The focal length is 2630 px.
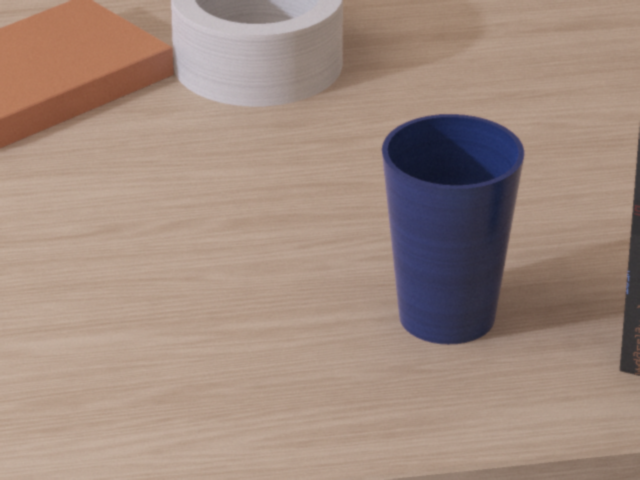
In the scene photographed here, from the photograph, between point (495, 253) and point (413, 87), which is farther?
point (413, 87)

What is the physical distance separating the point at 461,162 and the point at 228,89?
0.236 m

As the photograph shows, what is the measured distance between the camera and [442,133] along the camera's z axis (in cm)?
135.1

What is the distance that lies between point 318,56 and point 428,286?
26.3 cm

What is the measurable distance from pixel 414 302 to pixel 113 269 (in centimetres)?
17.3

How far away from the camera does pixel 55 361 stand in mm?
1342

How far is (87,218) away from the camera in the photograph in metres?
1.454

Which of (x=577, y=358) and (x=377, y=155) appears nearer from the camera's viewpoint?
(x=577, y=358)

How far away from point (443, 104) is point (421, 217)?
26.1cm

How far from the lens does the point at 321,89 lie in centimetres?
156.9

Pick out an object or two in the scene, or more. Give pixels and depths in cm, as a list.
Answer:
- cup (450, 221): 130.3 cm

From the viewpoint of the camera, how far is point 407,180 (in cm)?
129.8

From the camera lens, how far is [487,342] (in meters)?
1.357

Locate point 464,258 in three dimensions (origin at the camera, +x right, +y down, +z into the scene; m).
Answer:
(0.072, 0.009, 1.319)

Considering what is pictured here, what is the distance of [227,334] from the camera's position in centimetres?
136.2

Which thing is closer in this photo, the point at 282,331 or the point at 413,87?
the point at 282,331

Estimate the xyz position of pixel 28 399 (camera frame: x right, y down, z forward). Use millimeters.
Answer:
(-146, 80, 1315)

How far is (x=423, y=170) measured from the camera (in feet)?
4.455
